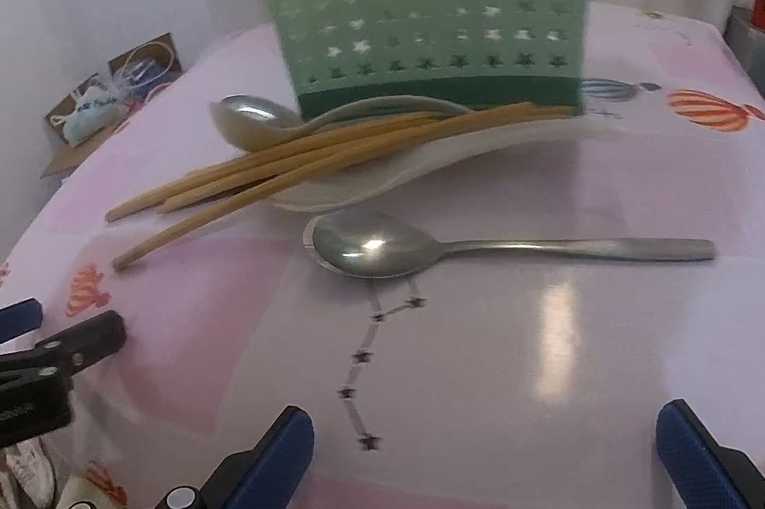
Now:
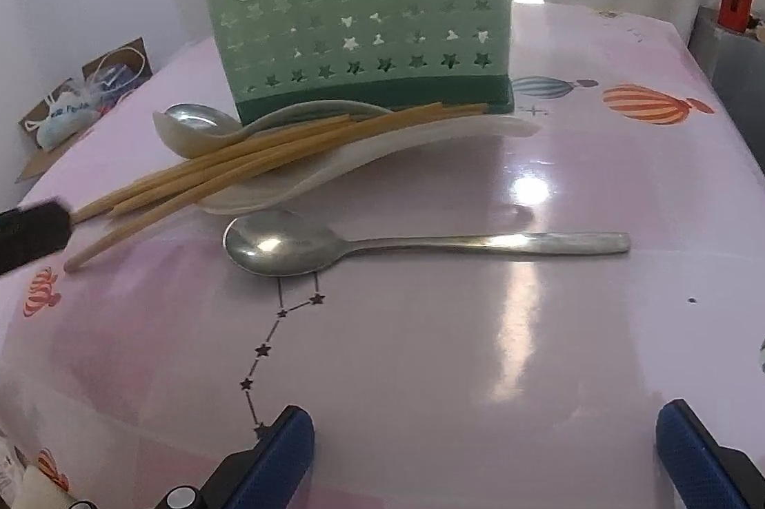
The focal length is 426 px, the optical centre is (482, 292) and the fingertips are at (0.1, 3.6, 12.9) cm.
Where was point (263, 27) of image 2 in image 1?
[328, 17]
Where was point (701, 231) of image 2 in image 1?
out of view
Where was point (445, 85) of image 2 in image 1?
[519, 84]
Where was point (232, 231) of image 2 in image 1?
[320, 229]
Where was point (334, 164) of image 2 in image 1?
[421, 163]
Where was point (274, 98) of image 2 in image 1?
[338, 91]
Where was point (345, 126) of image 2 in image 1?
[426, 123]
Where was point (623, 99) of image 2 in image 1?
[686, 104]
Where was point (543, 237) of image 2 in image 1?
[632, 242]
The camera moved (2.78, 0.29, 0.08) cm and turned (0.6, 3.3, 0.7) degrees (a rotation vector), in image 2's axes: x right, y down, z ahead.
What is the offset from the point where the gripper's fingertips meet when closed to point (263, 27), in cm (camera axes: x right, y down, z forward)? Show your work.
Same point in image 1: (328, 17)
Lens distortion: too large to triangulate
Depth by eye ≈ 18.5 cm
Right of the camera ≈ -12.6 cm
Down from the camera ≈ -15.3 cm
From the fingertips = (right, down, depth) - fingertips = (-12.6, -15.3, 18.5) - (0.1, 3.6, 12.9) = (-12.7, -18.9, 5.6) cm
Would closing now pinch that exact spot? no
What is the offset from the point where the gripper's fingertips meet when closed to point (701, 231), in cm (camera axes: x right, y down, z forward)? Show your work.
Same point in image 1: out of view, so can't triangulate
Depth by eye ≈ 17.3 cm
Right of the camera ≈ 10.0 cm
Down from the camera ≈ -2.8 cm
From the fingertips = (right, down, depth) - fingertips = (10.0, -2.8, 17.3) - (0.1, 3.6, 12.9) = (9.9, -6.4, 4.4) cm
Would closing now pinch that exact spot? no
